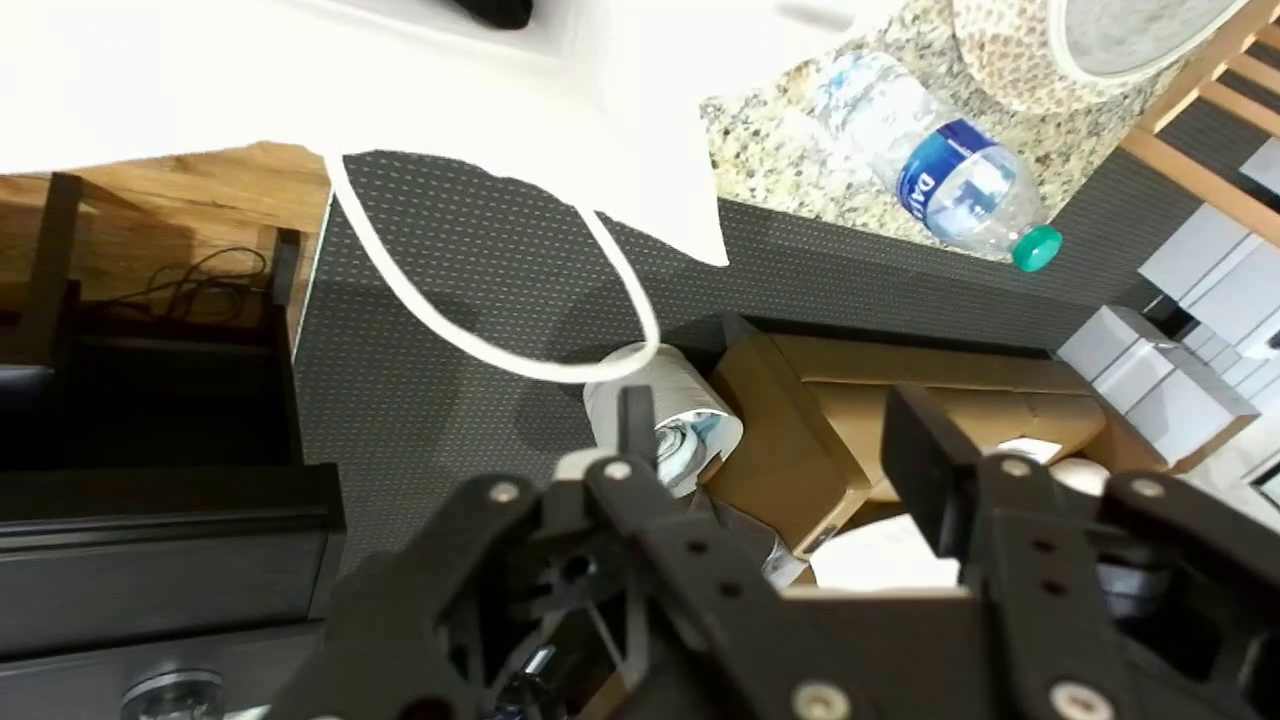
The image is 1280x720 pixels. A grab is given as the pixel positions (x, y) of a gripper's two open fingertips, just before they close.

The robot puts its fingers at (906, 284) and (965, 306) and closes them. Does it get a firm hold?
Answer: No

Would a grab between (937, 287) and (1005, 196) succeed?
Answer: No

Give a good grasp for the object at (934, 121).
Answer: [[970, 267], [1060, 182]]

